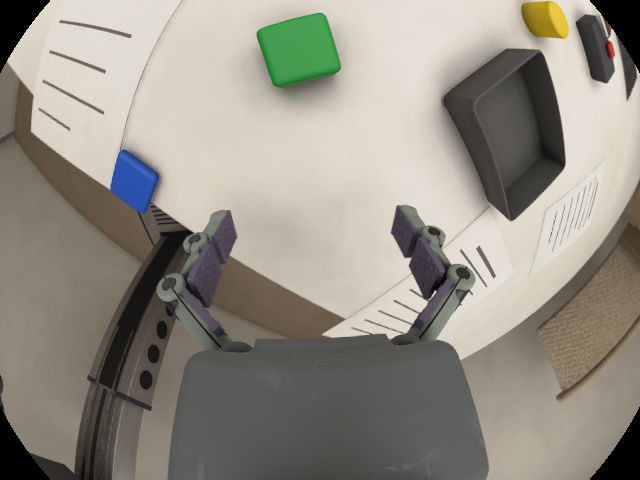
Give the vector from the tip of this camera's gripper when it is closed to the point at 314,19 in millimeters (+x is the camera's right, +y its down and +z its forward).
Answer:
(0, -133, -49)

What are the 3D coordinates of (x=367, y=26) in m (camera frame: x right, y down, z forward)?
(0.039, -0.176, 0.114)

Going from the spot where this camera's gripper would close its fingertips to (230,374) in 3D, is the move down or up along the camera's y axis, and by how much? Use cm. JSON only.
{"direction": "down", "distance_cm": 4.5}

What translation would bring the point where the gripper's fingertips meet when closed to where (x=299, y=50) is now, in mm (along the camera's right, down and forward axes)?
(-10, -113, -34)

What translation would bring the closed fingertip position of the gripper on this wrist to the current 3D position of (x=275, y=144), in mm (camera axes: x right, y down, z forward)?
(-36, -73, 41)

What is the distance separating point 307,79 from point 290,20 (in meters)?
0.05

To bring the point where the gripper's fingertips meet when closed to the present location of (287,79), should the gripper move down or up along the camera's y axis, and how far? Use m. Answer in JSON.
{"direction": "up", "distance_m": 0.096}

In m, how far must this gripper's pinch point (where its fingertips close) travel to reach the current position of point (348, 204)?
0.09

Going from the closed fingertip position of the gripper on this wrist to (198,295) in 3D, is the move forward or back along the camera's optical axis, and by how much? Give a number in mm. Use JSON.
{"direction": "back", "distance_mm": 49}

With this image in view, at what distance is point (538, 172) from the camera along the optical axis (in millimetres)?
171

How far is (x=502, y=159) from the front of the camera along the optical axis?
0.609 ft

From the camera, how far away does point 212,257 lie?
0.342 feet

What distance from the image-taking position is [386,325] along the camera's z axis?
39.0 cm

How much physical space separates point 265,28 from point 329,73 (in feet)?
0.19

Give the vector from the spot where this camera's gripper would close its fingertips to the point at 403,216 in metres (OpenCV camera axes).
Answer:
(0.054, -0.001, -0.015)

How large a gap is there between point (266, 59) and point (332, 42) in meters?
0.05

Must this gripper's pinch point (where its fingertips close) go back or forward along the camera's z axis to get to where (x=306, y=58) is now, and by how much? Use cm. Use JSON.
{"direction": "back", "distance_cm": 3.0}

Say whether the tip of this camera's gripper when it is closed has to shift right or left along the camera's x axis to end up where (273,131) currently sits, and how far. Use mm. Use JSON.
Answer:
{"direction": "left", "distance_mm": 37}

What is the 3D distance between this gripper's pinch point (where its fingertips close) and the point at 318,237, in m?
0.11

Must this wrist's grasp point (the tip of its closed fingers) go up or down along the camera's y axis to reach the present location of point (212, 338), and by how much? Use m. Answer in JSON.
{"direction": "down", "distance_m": 0.049}
